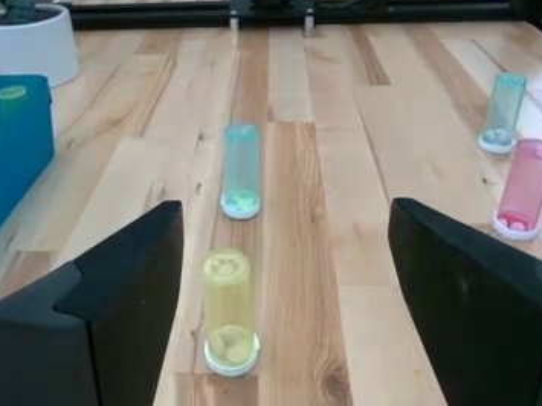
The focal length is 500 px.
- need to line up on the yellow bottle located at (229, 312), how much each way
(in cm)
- Left 1.8 cm; down 9.7 cm
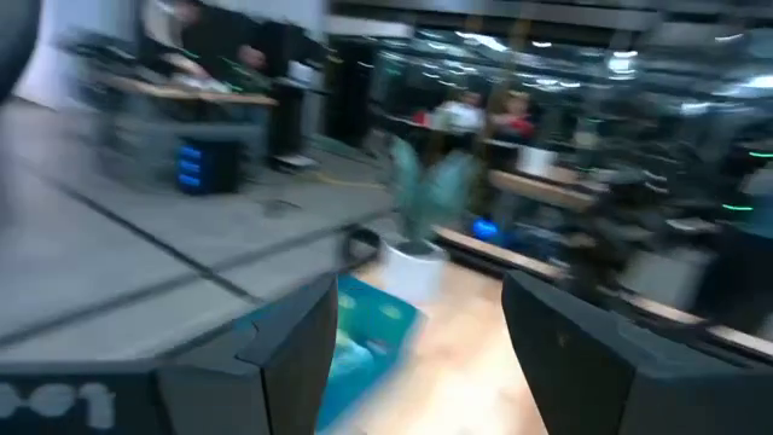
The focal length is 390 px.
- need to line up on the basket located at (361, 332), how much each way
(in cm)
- Left 4.8 cm; down 25.6 cm
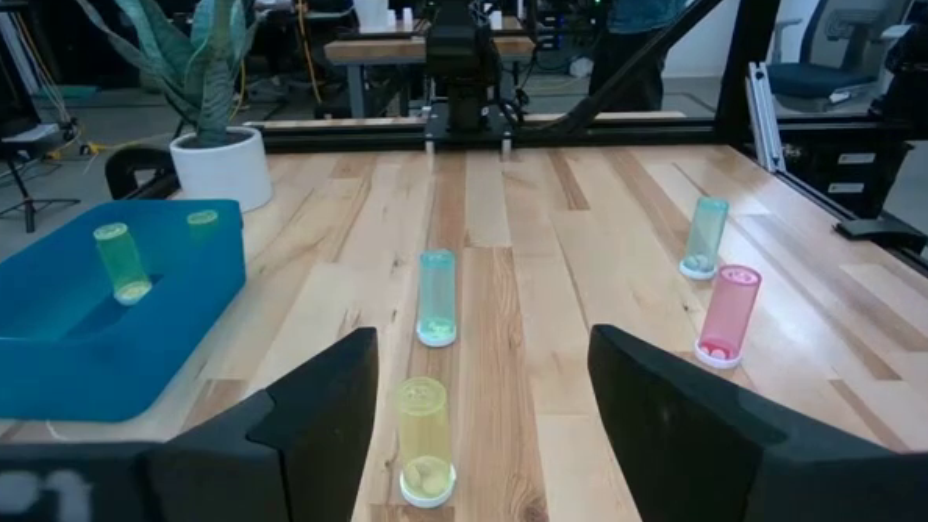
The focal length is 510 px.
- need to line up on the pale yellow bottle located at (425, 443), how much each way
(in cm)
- Left 1.8 cm; down 9.8 cm
